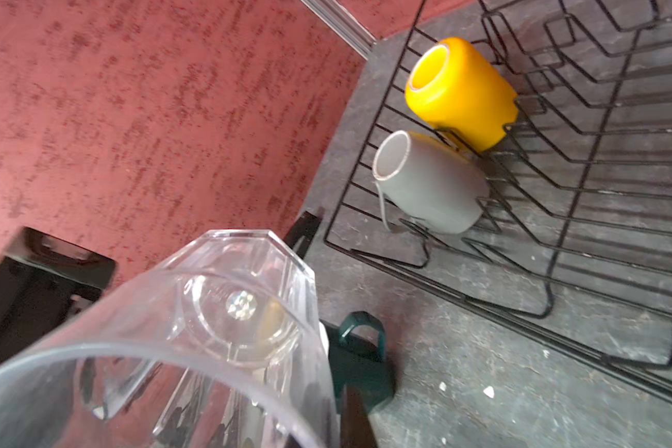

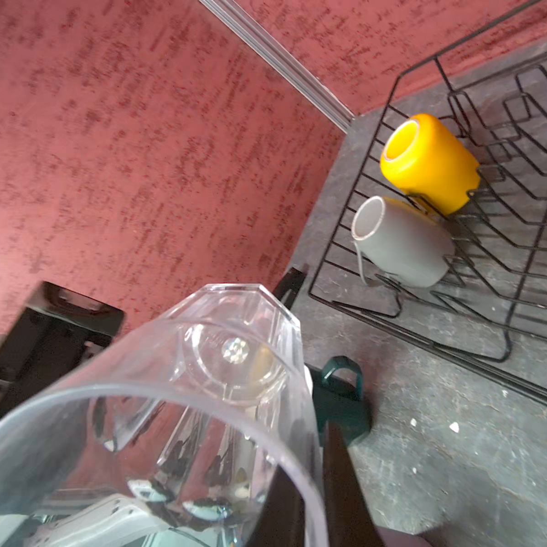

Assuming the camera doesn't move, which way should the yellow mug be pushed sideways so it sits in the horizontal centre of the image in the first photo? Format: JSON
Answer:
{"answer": "left"}
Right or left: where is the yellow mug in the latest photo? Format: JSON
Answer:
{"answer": "right"}
